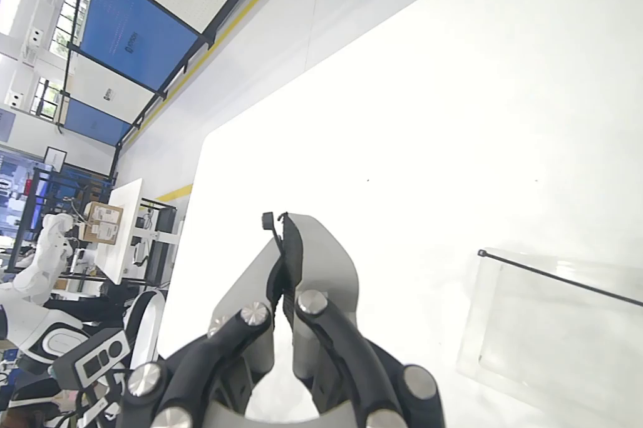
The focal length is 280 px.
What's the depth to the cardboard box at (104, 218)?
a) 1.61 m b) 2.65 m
a)
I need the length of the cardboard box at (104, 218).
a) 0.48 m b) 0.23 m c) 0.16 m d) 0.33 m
b)
